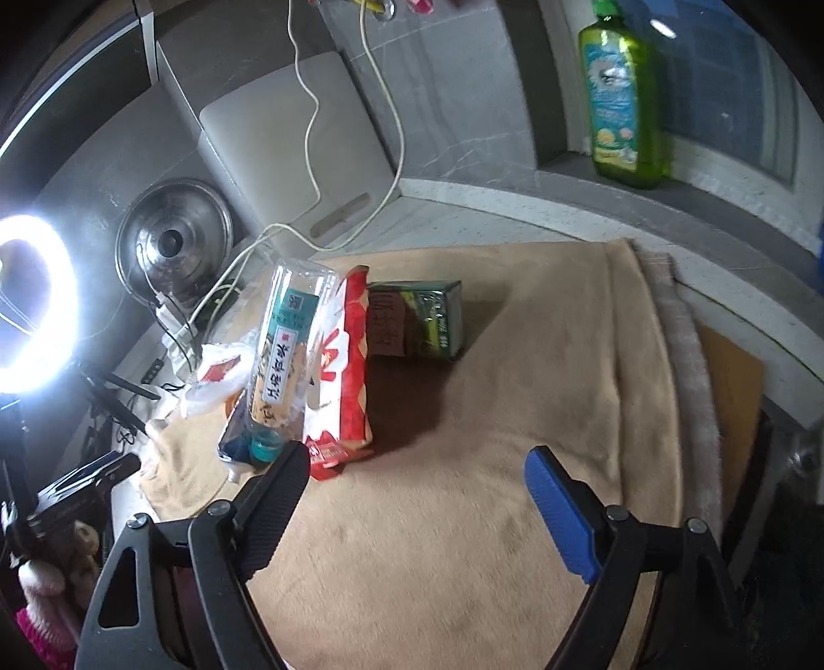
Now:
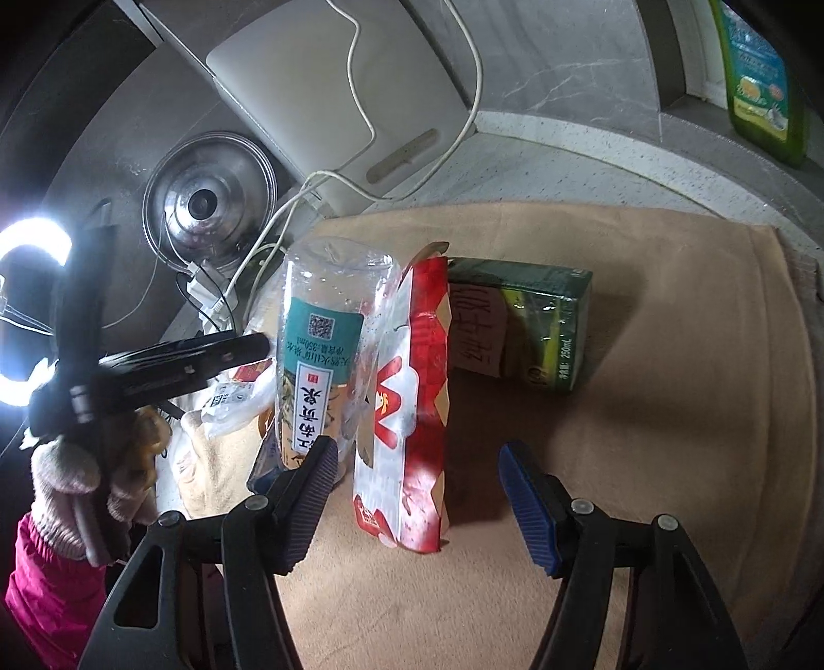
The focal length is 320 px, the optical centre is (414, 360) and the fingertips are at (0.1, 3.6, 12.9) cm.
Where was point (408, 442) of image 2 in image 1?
[343, 374]
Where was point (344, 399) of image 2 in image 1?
[302, 356]
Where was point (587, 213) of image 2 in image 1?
[473, 251]
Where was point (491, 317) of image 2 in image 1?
[394, 312]
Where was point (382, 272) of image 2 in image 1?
[328, 277]
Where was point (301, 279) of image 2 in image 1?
[284, 273]
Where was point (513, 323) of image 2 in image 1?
[408, 313]
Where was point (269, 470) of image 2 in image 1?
[237, 434]
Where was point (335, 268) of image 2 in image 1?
[304, 270]
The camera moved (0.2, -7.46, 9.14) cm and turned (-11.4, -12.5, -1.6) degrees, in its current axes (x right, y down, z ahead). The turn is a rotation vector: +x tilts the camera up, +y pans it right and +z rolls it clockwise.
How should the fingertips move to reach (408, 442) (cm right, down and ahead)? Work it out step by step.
Match in image 1: (343, 374)
Lens distortion: small
Without the rotation = (343, 374) rotated by (11.4, 12.5, 1.6) degrees = (414, 309)
Parallax in y = 309 − 442 = -133 px
Pixels from centre = 309 − 360 = -51 px
Depth = (focal length × move down − pixels from centre × move ahead) / parallax = (320 × (-7.46) − (-51) × 9.14) / (-133) = (-2387.2 − (-466.14)) / (-133) = -1921.06 / (-133) = 14.4 cm
Right of the camera = (x − centre x) × depth / focal length = (408 − 414) × 14.4 / 320 = -0.3 cm
Down from the camera = (y − centre y) × depth / focal length = (442 − 360) × 14.4 / 320 = 3.7 cm
From the fingertips = (right, down, depth) − fingertips = (-0.3, 3.7, 14.4) − (0.1, 3.6, 12.9) = (-0.4, 0.1, 1.5) cm
Between the fingers? maybe
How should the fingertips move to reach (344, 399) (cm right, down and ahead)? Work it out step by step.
Match in image 1: (302, 356)
Lens distortion: small
Without the rotation = (302, 356) rotated by (11.4, 12.5, 1.6) degrees = (375, 291)
Parallax in y = 291 − 399 = -108 px
Pixels from centre = 291 − 360 = -69 px
Depth = (focal length × move down − pixels from centre × move ahead) / parallax = (320 × (-7.46) − (-69) × 9.14) / (-108) = (-2387.2 − (-630.66)) / (-108) = -1756.54 / (-108) = 16.3 cm
Right of the camera = (x − centre x) × depth / focal length = (344 − 414) × 16.3 / 320 = -3.6 cm
Down from the camera = (y − centre y) × depth / focal length = (399 − 360) × 16.3 / 320 = 2.0 cm
From the fingertips = (right, down, depth) − fingertips = (-3.6, 2.0, 16.3) − (0.1, 3.6, 12.9) = (-3.7, -1.6, 3.4) cm
Between the fingers? no
